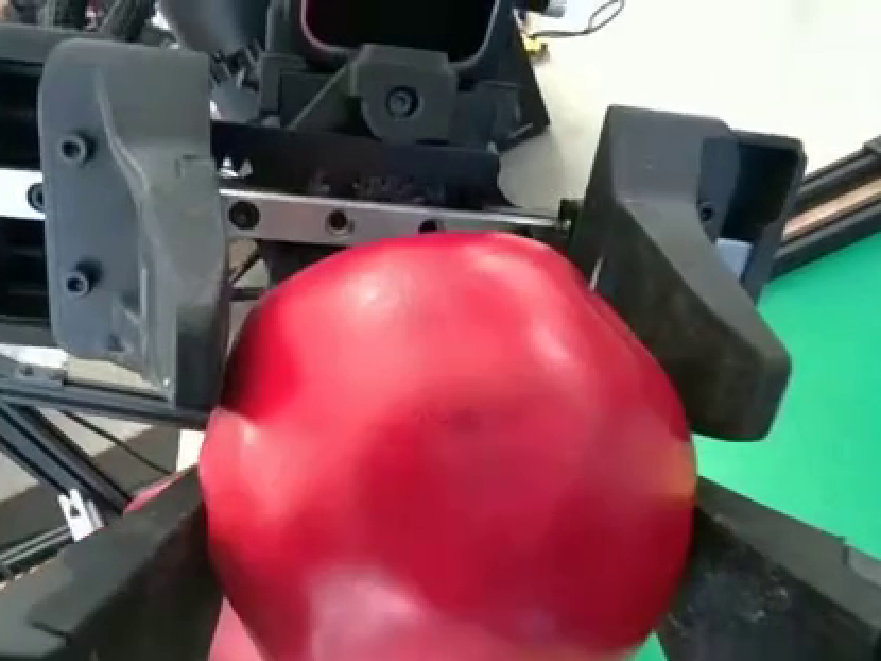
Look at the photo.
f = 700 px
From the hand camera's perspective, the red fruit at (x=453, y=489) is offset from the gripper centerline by 1.8 centimeters up.
